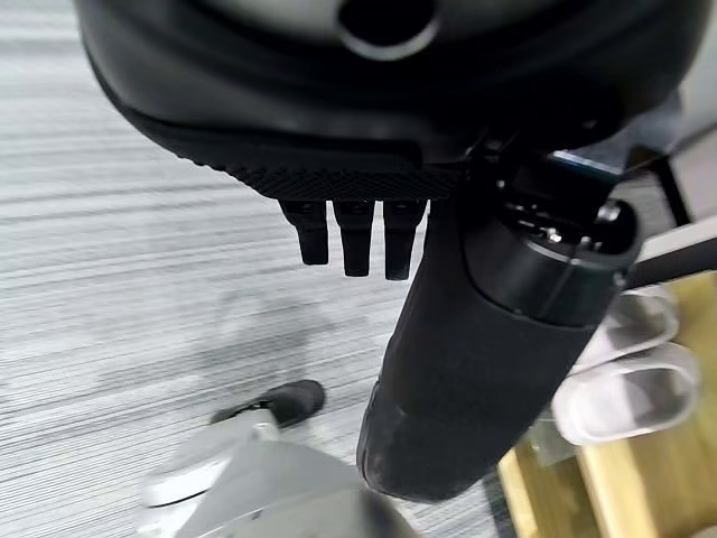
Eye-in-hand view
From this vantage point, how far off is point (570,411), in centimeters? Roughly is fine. 38 cm
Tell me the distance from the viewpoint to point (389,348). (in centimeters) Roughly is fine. 9 cm
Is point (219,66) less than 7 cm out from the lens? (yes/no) yes
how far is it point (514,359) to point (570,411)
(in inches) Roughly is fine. 16 in
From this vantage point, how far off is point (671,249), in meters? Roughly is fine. 0.28 m
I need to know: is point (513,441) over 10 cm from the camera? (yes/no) no
